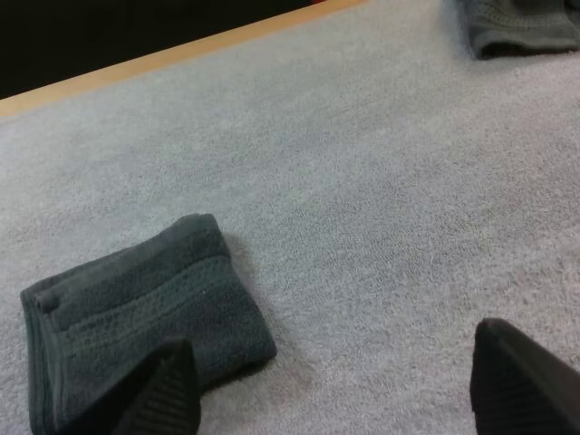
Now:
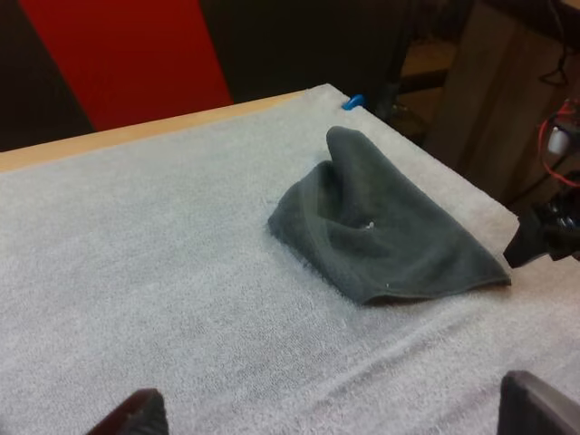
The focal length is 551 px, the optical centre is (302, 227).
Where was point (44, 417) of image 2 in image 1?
[279, 243]
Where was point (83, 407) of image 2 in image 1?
[316, 236]
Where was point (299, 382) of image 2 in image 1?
[562, 223]
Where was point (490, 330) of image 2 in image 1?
out of view
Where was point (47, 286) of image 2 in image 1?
[281, 136]
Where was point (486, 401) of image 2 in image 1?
out of view
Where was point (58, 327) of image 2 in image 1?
[291, 169]
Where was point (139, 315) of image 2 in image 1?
[369, 159]
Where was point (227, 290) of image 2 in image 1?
[468, 134]
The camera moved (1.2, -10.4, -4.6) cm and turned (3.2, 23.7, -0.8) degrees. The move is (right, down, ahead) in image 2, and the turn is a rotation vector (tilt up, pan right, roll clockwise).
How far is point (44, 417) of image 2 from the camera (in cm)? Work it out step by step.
Match in image 1: (279, 243)
Lens distortion: small
Without the rotation = (279, 243) rotated by (-3.2, -23.7, 0.8) degrees = (31, 276)
Parallax in y = 276 - 417 = -141 px
Pixels from centre = 276 - 227 = 49 px
Depth = (focal length × move down - pixels from centre × move ahead) / parallax = (551 × (-10.4) - 49 × (-4.6)) / (-141) = (-5730.4 - (-225.4)) / (-141) = -5505 / (-141) = 39.0 cm
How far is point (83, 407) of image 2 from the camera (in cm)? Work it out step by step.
Match in image 1: (316, 236)
Lens distortion: small
Without the rotation = (316, 236) rotated by (-3.2, -23.7, 0.8) degrees = (76, 268)
Parallax in y = 268 - 407 = -139 px
Pixels from centre = 268 - 227 = 41 px
Depth = (focal length × move down - pixels from centre × move ahead) / parallax = (551 × (-10.4) - 41 × (-4.6)) / (-139) = (-5730.4 - (-188.6)) / (-139) = -5541.8 / (-139) = 39.9 cm
